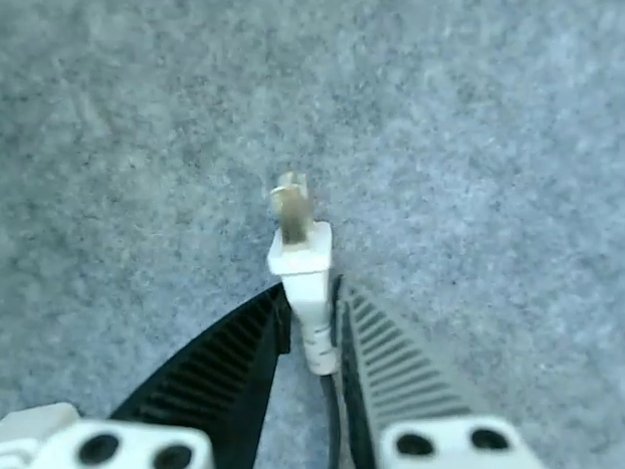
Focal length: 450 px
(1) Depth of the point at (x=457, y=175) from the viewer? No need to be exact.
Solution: 5 in
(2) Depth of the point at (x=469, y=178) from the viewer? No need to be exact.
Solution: 5 in
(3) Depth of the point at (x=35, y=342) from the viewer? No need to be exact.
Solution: 6 in
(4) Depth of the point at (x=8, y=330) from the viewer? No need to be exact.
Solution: 6 in
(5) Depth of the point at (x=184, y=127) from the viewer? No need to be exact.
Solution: 5 in
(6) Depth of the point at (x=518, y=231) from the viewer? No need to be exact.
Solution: 5 in
